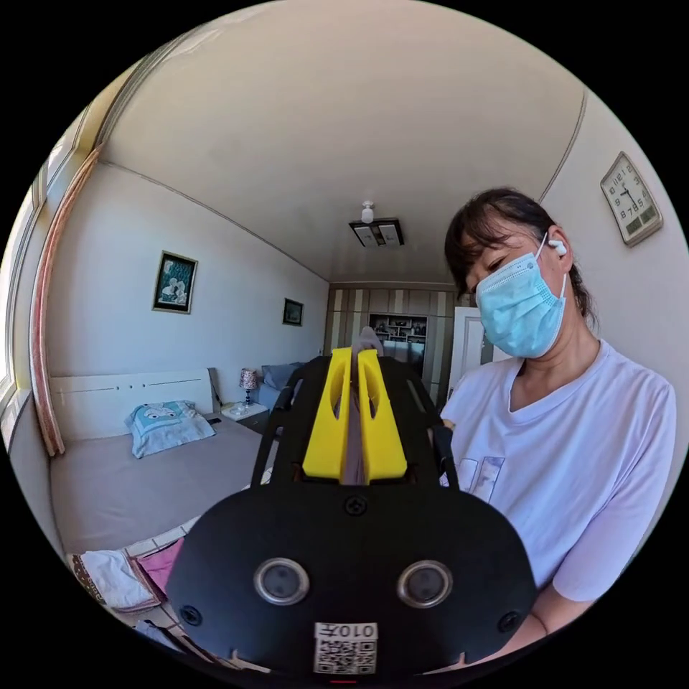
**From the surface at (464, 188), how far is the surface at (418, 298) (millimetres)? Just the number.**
3073

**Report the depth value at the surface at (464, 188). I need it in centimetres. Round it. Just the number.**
133

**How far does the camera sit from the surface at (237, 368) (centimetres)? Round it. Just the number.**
261

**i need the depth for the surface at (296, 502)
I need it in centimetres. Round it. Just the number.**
5

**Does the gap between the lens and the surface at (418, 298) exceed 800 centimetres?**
Nope.

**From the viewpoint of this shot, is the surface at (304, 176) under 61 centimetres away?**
Nope.

